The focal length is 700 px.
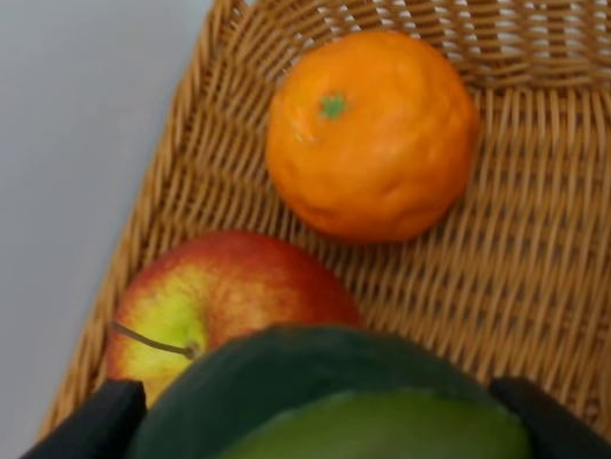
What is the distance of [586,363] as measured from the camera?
0.202 metres

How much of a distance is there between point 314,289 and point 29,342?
121 mm

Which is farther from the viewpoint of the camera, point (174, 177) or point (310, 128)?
point (174, 177)

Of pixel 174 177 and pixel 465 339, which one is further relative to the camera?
pixel 174 177

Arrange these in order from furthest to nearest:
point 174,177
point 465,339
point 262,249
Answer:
1. point 174,177
2. point 465,339
3. point 262,249

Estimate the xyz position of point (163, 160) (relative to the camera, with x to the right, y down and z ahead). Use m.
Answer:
(-0.049, -0.024, 0.243)

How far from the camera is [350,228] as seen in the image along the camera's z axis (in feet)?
0.682

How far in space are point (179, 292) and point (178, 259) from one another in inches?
0.41

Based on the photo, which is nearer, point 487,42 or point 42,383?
point 487,42

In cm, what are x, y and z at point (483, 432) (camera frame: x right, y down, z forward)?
(2.2, 2.5, 8.8)

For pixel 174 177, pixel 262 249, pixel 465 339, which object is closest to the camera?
pixel 262 249

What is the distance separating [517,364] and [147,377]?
106 mm

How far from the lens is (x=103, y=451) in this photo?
89 millimetres

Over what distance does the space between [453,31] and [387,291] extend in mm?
88

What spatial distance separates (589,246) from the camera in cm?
21.1

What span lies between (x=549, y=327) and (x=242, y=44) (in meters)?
0.143

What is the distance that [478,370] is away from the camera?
8.44 inches

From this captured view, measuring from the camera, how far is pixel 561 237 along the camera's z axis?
216 millimetres

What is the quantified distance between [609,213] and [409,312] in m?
0.067

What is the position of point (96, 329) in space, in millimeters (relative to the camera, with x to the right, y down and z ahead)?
(-69, 33, 231)

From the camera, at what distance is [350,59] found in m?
0.209

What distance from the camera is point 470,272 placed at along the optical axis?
0.225m

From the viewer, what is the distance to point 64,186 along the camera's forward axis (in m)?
0.269
